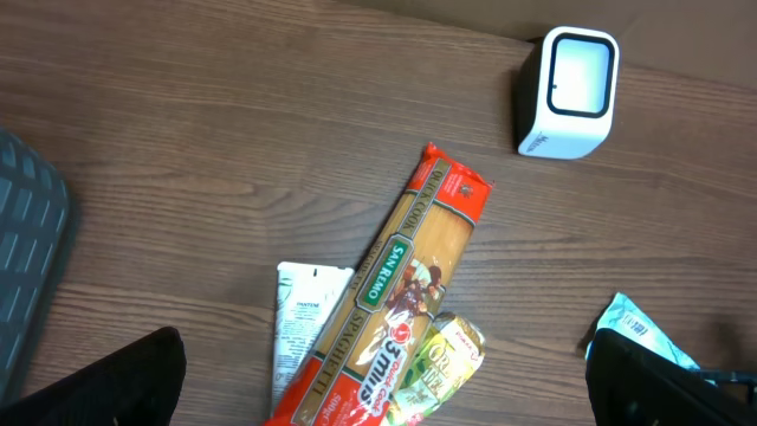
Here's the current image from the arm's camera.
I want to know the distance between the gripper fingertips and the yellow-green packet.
270 mm
